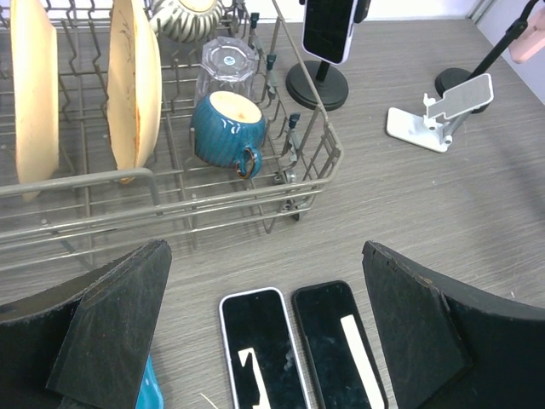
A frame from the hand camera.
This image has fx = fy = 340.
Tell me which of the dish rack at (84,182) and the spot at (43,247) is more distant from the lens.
the spot at (43,247)

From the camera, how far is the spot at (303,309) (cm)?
38.8 centimetres

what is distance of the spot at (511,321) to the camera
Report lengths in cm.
5.9 centimetres

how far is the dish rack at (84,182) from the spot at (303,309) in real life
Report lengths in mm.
273 millimetres

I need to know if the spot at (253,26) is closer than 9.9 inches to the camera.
no

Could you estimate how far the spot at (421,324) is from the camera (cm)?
9.3 centimetres

